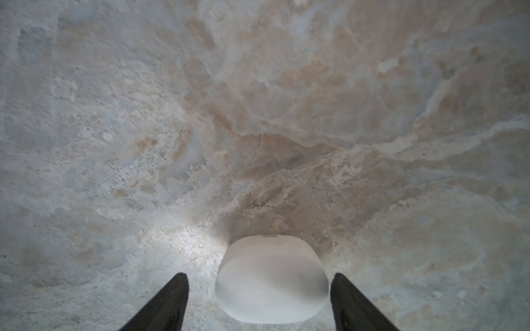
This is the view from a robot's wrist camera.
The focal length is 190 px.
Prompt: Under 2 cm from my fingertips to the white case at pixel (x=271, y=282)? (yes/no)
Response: Yes

